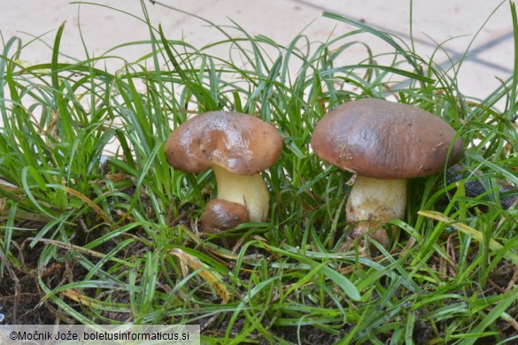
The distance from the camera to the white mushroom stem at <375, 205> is 0.58 m.
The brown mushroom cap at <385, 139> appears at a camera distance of 0.54 m.
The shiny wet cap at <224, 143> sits 0.56 m from the camera.
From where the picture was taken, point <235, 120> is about 0.57 m away.
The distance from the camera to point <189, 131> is 0.57 m.
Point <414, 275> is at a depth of 0.54 m.
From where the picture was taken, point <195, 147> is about 0.56 m away.
